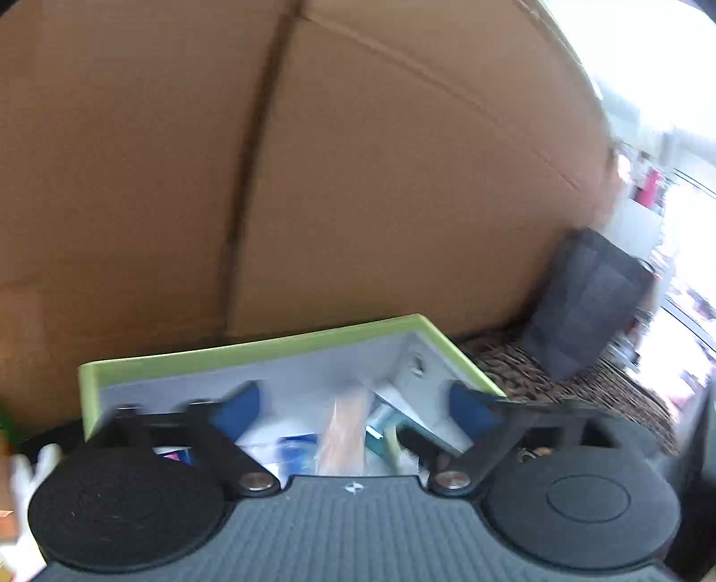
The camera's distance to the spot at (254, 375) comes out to 0.23 metres.
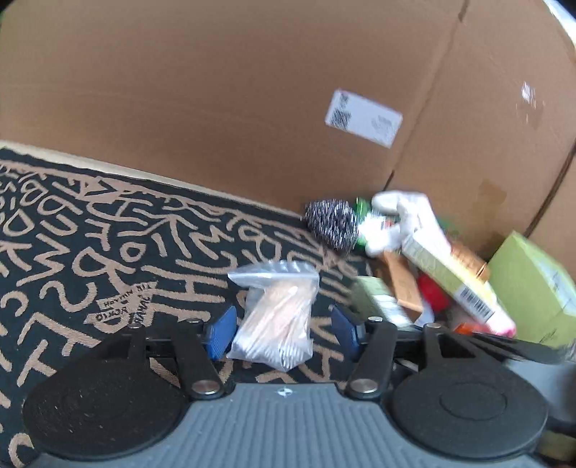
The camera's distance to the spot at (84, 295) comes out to 0.14 metres.
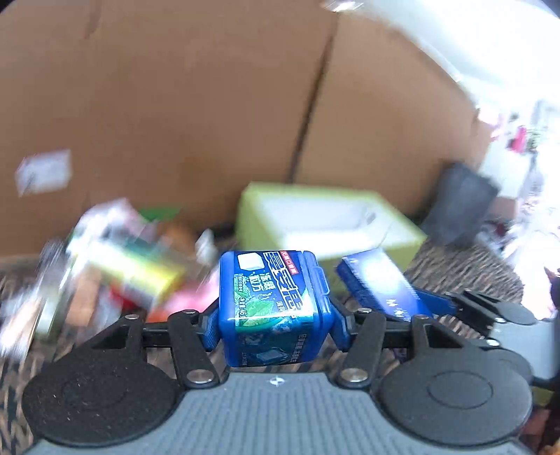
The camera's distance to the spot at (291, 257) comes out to 0.13 metres.
